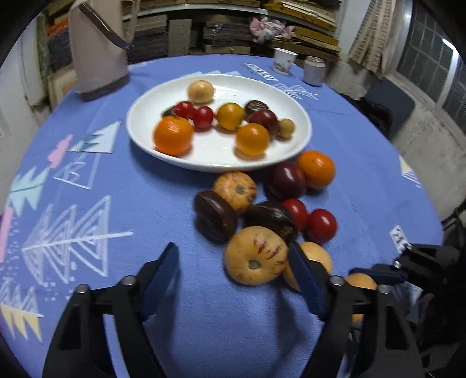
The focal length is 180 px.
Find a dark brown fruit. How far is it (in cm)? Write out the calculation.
Location: (217, 221)
Edge pixels: (211, 190), (220, 240)
Apparent span = sqrt((220 - 211)^2 + (240 - 190)^2) = 51 px
Physical span ≈ 3.9 cm
Distance from the camera = focal length * physical span / apparent span = 180 * 3.9 / 51 = 13.8 cm
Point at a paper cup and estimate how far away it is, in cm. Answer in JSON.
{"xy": [285, 58], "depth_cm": 41.0}
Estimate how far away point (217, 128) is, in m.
0.231
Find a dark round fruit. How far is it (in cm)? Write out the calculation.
Location: (287, 181)
Edge pixels: (268, 182), (305, 178)
Apparent span = sqrt((305 - 268)^2 + (182 - 178)^2) = 37 px
Physical span ≈ 3.6 cm
Distance from the camera = focal length * physical span / apparent span = 180 * 3.6 / 37 = 17.5 cm
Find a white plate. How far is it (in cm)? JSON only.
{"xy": [212, 151], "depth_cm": 20.4}
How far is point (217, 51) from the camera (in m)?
1.024
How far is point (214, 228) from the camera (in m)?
0.130
